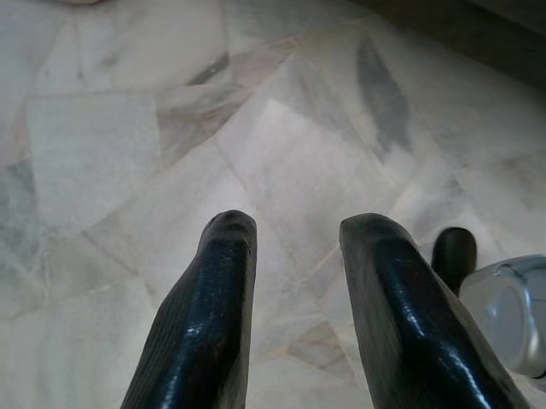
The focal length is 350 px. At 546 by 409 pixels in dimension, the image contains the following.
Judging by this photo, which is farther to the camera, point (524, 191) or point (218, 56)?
point (218, 56)

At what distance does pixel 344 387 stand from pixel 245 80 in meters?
0.594

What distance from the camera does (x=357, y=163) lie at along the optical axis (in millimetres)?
636

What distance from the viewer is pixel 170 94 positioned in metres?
0.696

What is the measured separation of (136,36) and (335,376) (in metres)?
0.789

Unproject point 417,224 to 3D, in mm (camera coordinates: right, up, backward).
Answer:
(254, -40, -617)

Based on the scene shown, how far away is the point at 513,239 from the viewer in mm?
598

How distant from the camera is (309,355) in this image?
61.4 centimetres

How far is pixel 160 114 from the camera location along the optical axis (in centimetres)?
69.2

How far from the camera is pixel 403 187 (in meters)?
0.624

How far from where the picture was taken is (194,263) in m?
0.070

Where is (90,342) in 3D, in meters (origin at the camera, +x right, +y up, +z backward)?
(-0.364, -0.278, -0.679)

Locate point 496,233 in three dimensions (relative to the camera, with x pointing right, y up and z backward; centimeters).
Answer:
(38.6, -5.4, -60.1)

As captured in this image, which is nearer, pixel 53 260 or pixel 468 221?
pixel 468 221

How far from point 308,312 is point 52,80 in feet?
2.425

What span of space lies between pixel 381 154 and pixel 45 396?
809 mm

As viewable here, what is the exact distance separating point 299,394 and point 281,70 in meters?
0.601

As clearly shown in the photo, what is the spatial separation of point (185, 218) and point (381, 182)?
1.221 feet

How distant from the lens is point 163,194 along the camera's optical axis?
2.217 ft

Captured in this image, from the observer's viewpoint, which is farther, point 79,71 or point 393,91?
point 79,71

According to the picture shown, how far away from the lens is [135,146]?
2.276 ft
